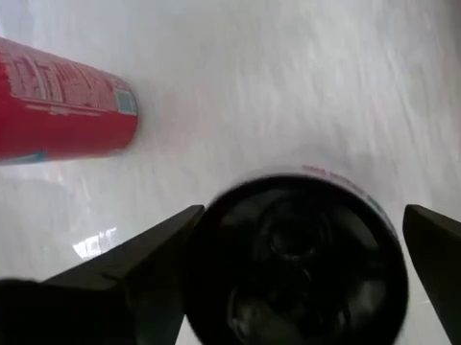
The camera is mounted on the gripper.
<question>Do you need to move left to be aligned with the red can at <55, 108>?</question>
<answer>yes</answer>
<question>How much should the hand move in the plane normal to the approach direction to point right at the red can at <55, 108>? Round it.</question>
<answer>left: 0.13 m, up: 0.03 m</answer>
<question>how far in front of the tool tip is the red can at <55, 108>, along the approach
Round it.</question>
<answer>0.06 m</answer>
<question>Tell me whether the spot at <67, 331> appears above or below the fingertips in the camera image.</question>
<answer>below</answer>
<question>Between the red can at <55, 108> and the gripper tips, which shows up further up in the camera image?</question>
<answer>the red can at <55, 108></answer>
